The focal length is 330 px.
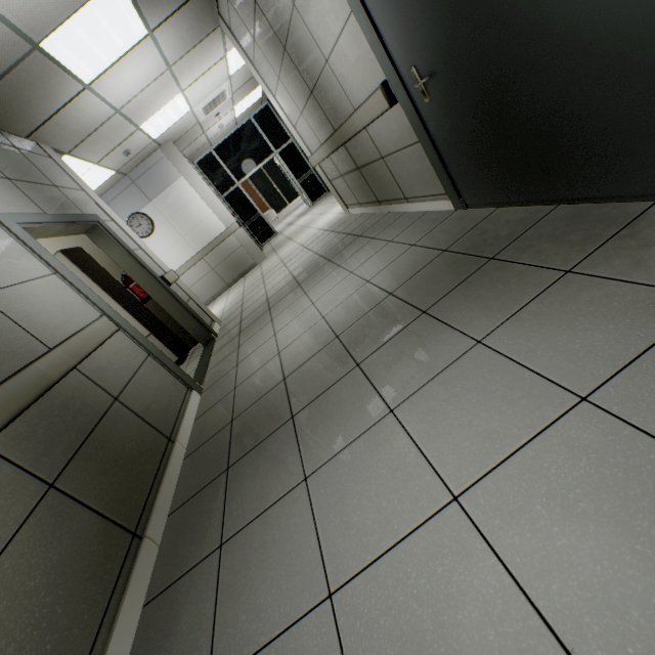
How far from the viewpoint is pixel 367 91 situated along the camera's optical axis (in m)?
2.80

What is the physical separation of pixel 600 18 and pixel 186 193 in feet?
26.4

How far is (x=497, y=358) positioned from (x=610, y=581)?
0.77m

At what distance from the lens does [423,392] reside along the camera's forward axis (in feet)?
4.76

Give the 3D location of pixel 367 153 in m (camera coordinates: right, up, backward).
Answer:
(0.45, 1.93, -3.61)

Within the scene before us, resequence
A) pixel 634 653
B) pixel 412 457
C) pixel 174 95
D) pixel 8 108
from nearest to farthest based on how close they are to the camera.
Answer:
pixel 634 653 < pixel 412 457 < pixel 8 108 < pixel 174 95

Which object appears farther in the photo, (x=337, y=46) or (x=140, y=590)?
(x=337, y=46)

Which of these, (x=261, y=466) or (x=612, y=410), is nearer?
(x=612, y=410)

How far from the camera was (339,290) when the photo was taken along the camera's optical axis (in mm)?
3152

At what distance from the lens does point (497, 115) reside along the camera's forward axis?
1.83m

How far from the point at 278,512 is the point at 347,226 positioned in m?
4.46

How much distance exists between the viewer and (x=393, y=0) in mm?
1907

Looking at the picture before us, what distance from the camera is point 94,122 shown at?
15.4ft

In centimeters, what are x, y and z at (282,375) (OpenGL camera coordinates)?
(-34, -36, -249)

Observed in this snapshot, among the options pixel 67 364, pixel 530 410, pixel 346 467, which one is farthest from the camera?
pixel 67 364

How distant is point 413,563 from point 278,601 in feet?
1.71

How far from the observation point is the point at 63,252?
4207 mm

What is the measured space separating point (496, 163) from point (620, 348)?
59.9 inches

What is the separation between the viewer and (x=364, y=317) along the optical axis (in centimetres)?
236

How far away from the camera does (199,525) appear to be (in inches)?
68.0

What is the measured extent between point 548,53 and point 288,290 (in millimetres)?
3427

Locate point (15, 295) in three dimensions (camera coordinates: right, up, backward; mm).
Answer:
(-2080, 215, -2186)

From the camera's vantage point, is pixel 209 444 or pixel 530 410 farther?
pixel 209 444
